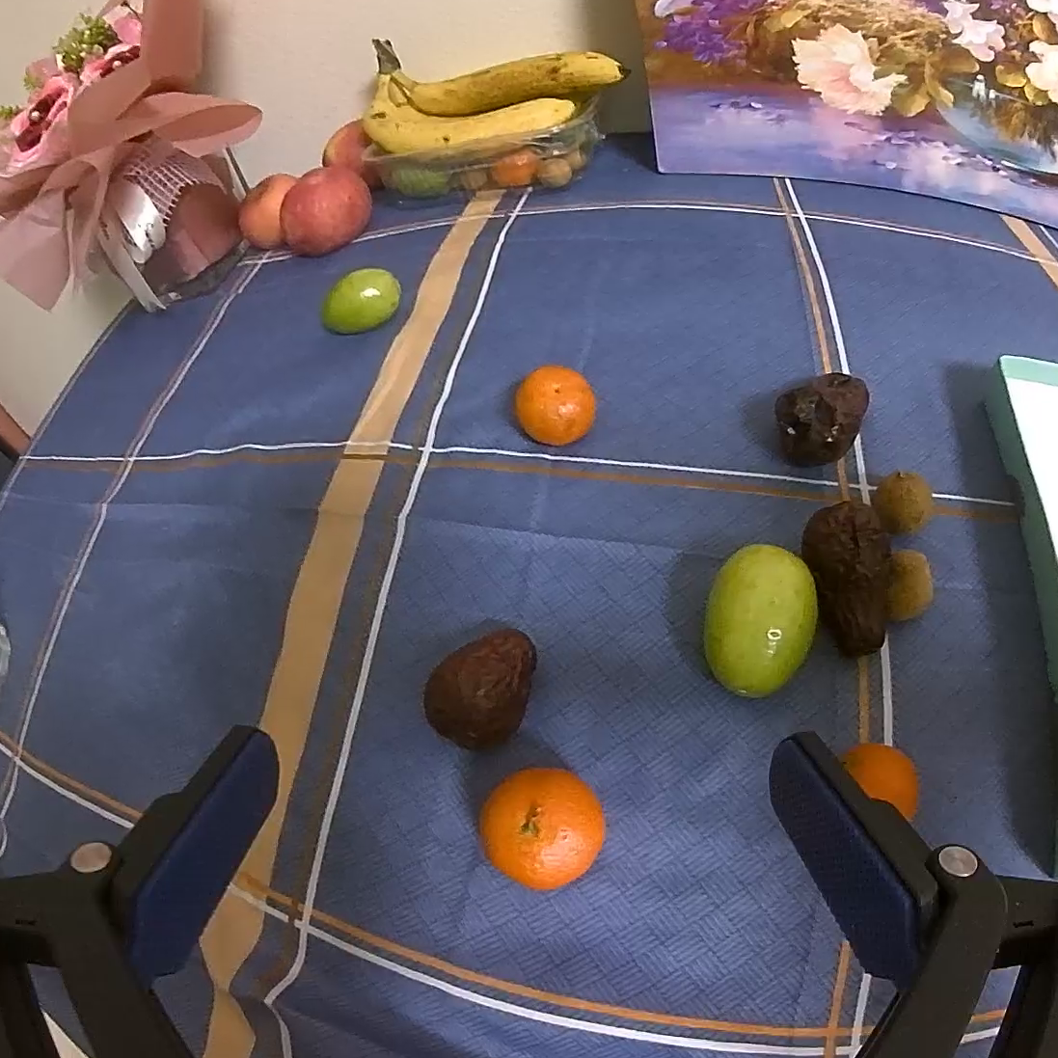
(1) Depth reading at the dark avocado? (Unit: mm) A rough figure will do.
Solution: 186 mm
(2) Depth reading at the pink bouquet? (Unit: mm) A rough figure will do.
Solution: 255 mm
(3) Depth reading at the fruit punnet? (Unit: mm) A rough figure will do.
Solution: 395 mm
(4) Depth reading at the orange? (Unit: mm) A rough figure will do.
Solution: 158 mm
(5) Depth reading at the large green fruit @ (761,619)? (Unit: mm) A rough figure will do.
Solution: 171 mm
(6) Depth reading at the small green fruit @ (361,301)? (Unit: mm) A rough figure will do.
Solution: 319 mm
(7) Between the large green fruit @ (761,619) and the small green fruit @ (361,301), how far is it? (Unit: mm) A rough figure will do.
Solution: 282 mm
(8) Estimate the dark avocado's real width, not how big it looks in the image. (Unit: mm) A rough figure will do.
Solution: 34 mm
